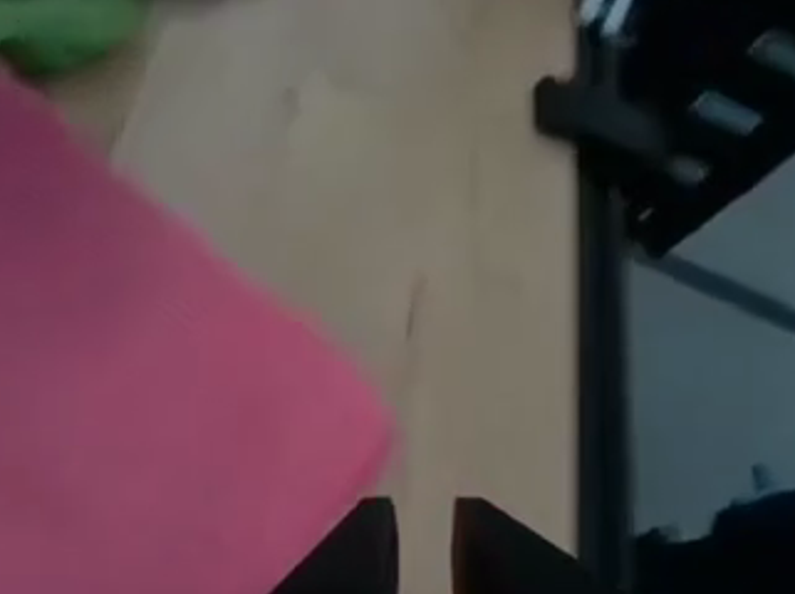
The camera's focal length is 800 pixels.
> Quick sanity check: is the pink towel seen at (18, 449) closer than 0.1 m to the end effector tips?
Yes.
